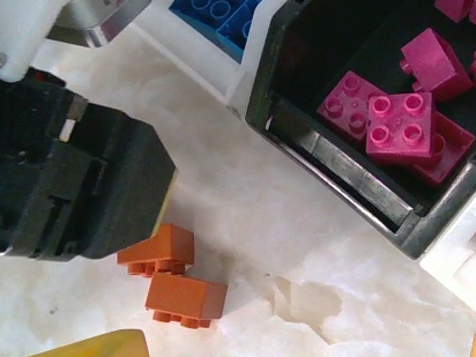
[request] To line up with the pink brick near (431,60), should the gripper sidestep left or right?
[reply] right
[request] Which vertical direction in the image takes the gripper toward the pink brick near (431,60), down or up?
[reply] up
